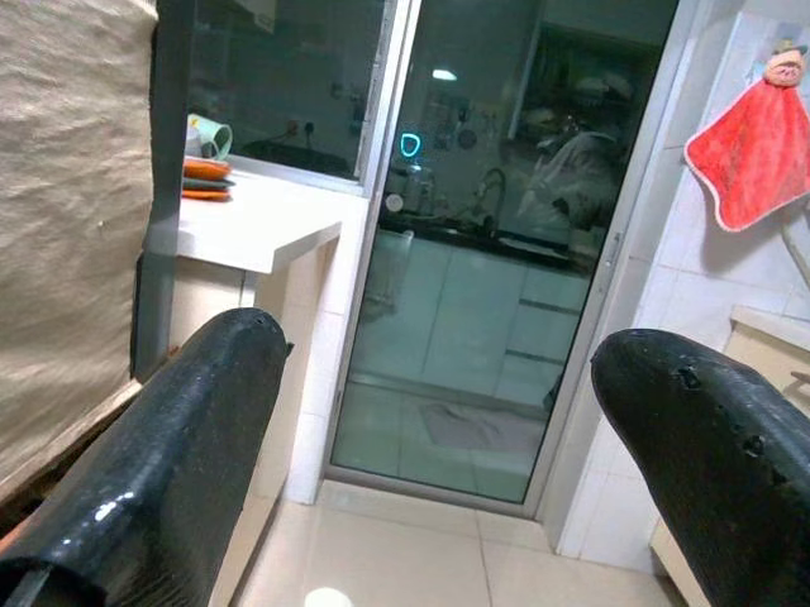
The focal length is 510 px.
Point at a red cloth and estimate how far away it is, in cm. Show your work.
Location: (754, 147)
Edges: (739, 96), (798, 199)
Size in the image = sqrt((798 - 739)**2 + (199 - 96)**2) = 119 px
Real size ~ 21.2 cm
Distance from the camera = focal length * real size / size in the image = 510 * 21.2 / 119 = 90.9 cm
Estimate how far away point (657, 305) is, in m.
1.020
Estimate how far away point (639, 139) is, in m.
1.043
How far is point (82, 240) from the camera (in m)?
0.358
